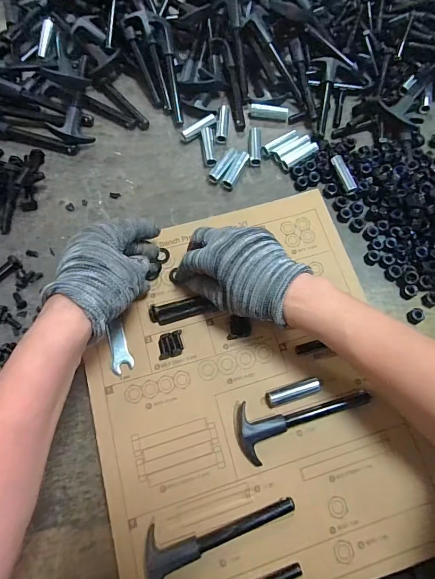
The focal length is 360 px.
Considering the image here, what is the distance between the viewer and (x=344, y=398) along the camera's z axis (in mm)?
354

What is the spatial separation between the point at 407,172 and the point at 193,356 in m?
0.34

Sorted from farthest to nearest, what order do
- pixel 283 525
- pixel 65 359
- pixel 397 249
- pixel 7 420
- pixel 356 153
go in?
pixel 356 153
pixel 397 249
pixel 283 525
pixel 65 359
pixel 7 420

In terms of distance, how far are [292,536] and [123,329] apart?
0.813 feet

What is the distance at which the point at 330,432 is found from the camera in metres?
0.35

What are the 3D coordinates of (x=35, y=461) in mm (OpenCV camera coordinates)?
(-124, 117, 261)

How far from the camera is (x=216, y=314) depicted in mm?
392

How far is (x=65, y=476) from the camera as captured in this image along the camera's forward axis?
35.7 centimetres

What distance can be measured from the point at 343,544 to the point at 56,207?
18.24 inches

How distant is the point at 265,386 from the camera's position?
36.5 cm

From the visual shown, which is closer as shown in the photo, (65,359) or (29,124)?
(65,359)

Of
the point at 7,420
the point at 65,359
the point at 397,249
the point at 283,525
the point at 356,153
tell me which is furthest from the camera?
the point at 356,153

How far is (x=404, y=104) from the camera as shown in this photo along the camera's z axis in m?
0.46

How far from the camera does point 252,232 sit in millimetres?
338

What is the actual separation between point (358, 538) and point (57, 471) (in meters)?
0.28

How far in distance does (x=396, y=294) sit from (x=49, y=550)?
0.42 metres

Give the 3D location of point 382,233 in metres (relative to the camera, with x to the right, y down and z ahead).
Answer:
(0.197, -0.067, 0.422)

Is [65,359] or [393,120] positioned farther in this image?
[393,120]

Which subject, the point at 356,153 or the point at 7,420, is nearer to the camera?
the point at 7,420

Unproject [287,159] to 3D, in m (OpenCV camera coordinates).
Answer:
(0.090, -0.167, 0.457)

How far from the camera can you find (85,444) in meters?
0.36

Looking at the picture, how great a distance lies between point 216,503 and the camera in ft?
1.09

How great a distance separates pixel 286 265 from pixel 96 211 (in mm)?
252
